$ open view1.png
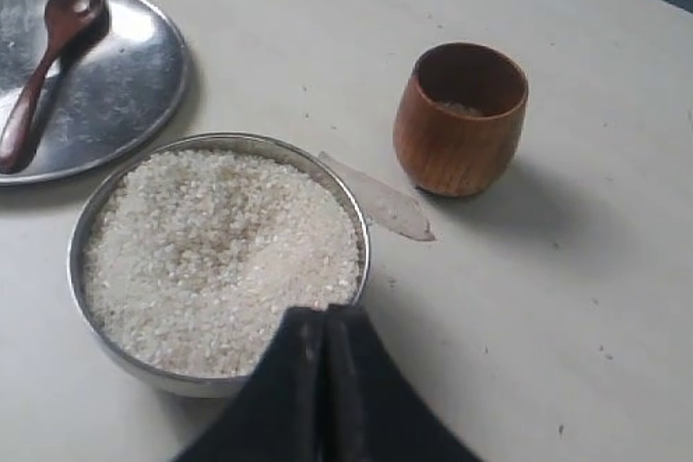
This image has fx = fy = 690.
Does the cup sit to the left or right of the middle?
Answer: right
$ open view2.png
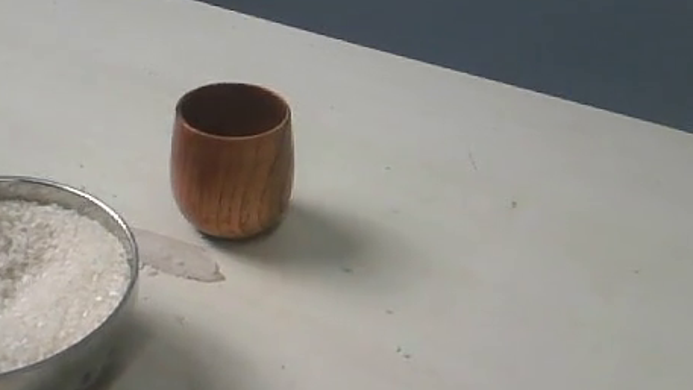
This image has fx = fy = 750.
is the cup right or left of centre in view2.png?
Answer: left
